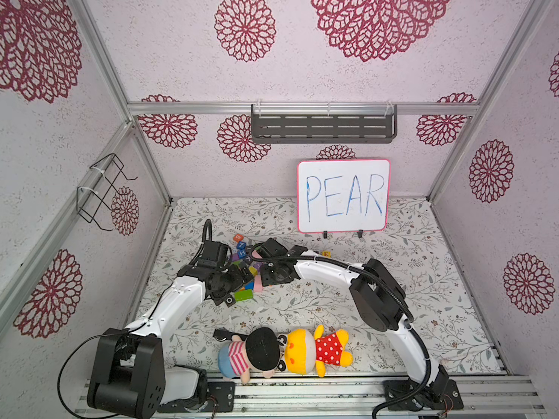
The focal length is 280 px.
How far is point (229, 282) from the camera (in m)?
0.760
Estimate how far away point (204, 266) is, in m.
0.689
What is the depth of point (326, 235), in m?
1.094
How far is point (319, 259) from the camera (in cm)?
66.2
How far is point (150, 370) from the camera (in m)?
0.414
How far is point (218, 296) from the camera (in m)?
0.791
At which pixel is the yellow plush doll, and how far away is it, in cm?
(304, 352), 76.3 cm
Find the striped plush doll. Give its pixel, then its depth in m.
(259, 352), 0.743 m
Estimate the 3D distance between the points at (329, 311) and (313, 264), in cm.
31.5
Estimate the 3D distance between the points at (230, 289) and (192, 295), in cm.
21.2
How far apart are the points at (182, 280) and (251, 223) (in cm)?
57.6
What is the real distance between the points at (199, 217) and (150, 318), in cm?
73.9
